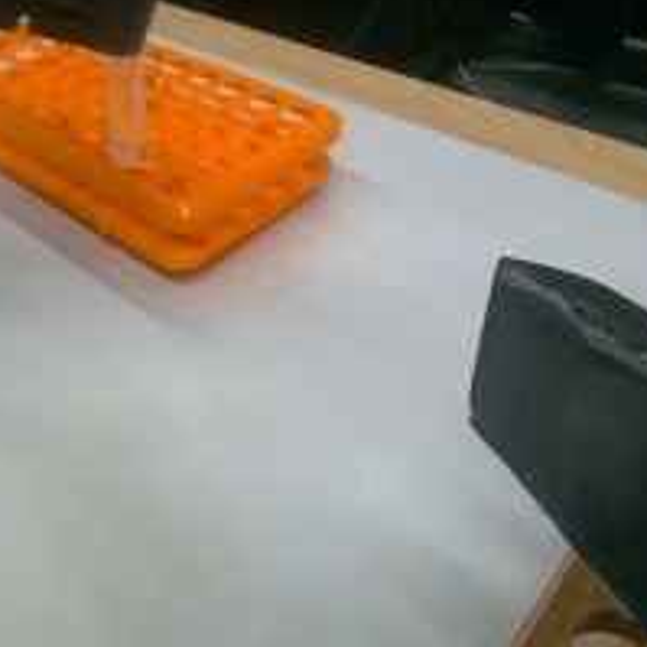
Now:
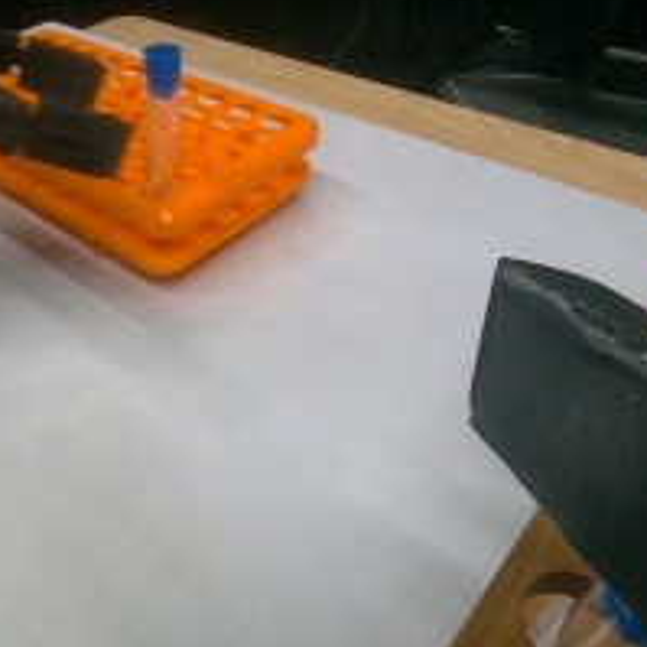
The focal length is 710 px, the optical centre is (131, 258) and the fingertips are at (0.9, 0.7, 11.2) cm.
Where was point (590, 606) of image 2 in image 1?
out of view
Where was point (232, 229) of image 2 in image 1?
[251, 224]
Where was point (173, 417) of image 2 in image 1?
[188, 418]
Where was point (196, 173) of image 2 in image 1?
[216, 167]
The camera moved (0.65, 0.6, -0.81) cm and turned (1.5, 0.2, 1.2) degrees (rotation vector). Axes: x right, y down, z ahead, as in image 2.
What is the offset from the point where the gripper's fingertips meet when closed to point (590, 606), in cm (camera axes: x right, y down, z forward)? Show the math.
Same point in image 1: out of view, so can't triangulate
Depth: about 13.9 cm
Right of the camera = (x - centre x) * depth / focal length = (590 - 131) * 13.9 / 710 = 9.0 cm
Down from the camera = (y - centre y) * depth / focal length = (606 - 258) * 13.9 / 710 = 6.8 cm
Offset = (right, down, depth) - fingertips = (9.0, 6.8, 13.9) - (0.9, 0.7, 11.2) = (8.1, 6.1, 2.7) cm
Is that point where the fingertips would close? no
